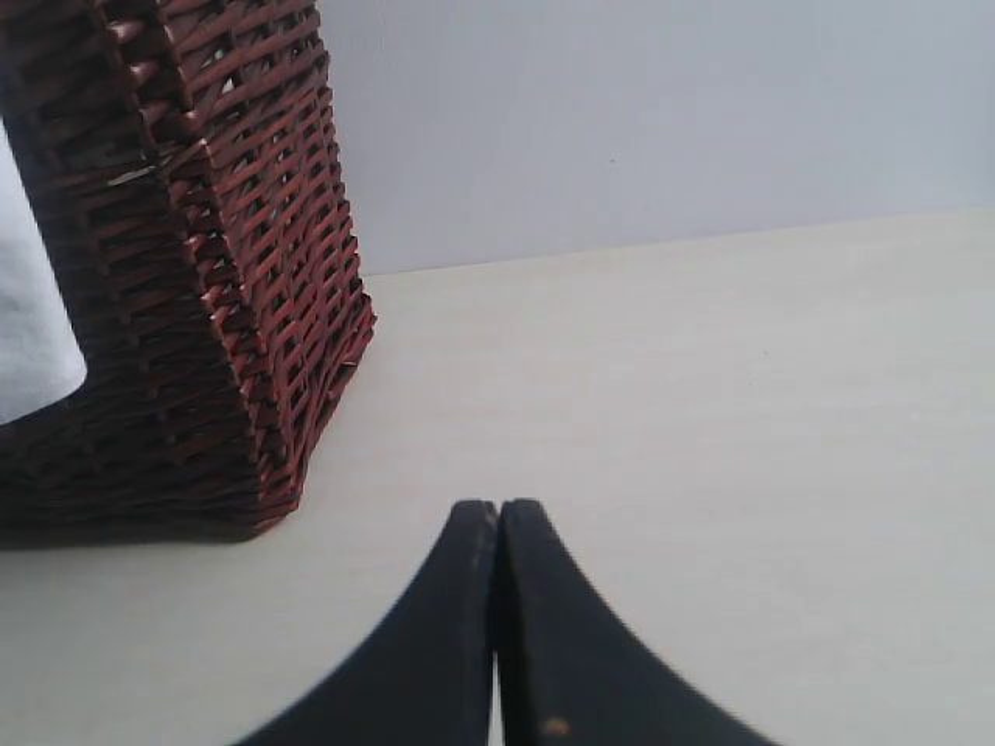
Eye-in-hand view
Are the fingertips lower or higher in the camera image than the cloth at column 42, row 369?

In the camera image, the fingertips appear lower than the cloth at column 42, row 369.

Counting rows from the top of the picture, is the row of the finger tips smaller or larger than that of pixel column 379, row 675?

The row number is smaller for the finger tips.

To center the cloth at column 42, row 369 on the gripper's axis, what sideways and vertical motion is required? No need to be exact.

It's 16 centimetres to the left and 3 centimetres down in the gripper's frame.

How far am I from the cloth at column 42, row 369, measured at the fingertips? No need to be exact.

22 centimetres, roughly.

